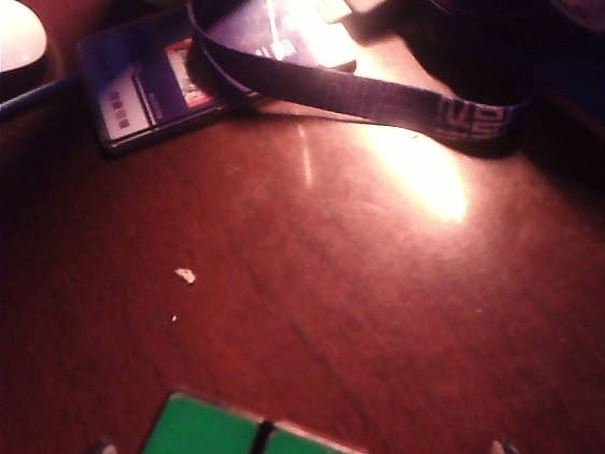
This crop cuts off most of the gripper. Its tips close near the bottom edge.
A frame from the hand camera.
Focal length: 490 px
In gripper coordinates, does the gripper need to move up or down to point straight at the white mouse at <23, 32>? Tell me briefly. Move up.
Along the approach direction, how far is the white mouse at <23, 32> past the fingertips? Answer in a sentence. The forward offset of the white mouse at <23, 32> from the gripper's fingertips along the approach axis is 167 mm.
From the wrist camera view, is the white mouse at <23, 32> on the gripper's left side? Yes.
